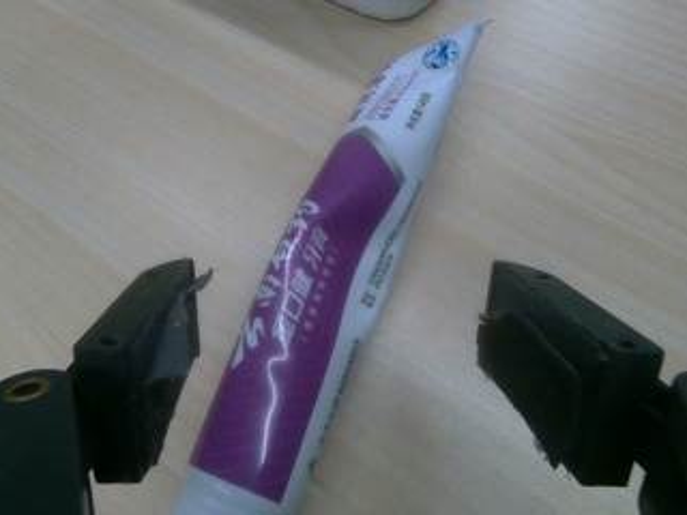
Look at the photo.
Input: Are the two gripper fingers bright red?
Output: No, they are black.
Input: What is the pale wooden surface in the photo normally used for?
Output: It is normally used for putting things on or working at.
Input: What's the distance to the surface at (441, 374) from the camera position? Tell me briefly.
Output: 14.9cm from the camera.
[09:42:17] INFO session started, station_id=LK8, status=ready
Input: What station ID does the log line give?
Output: LK8
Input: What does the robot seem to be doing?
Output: It seems to be positioning its open gripper around a tube, probably to pick it up.
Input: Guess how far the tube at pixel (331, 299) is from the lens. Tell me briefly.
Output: Its depth is about 13.3cm.
